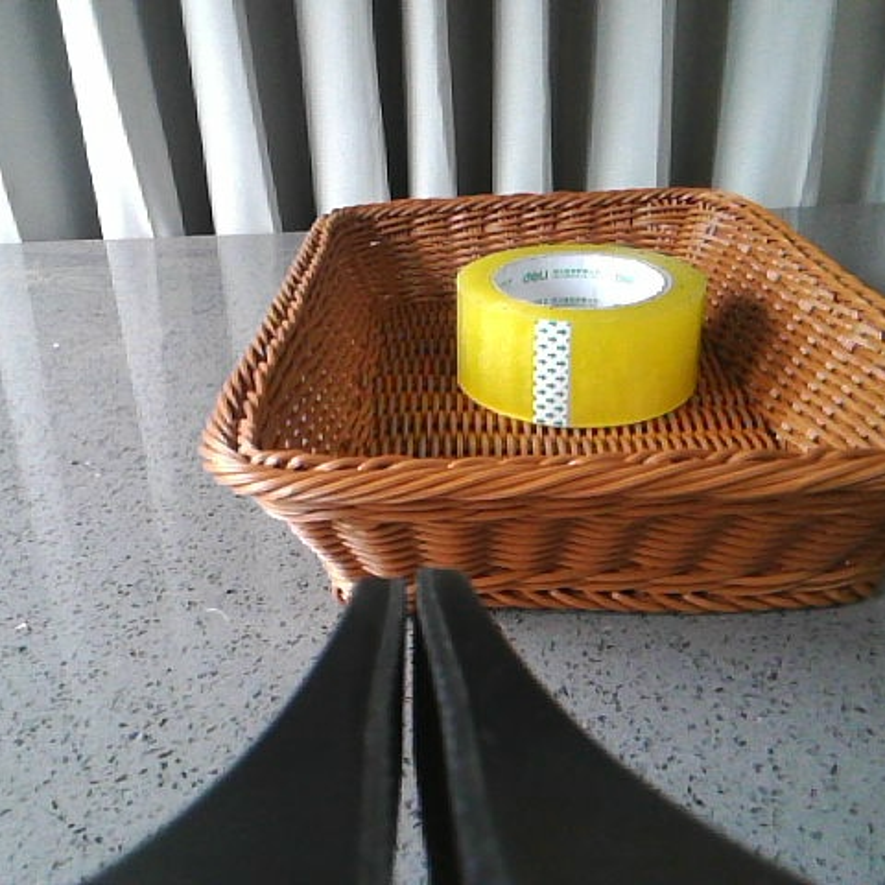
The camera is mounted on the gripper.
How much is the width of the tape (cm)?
10.7
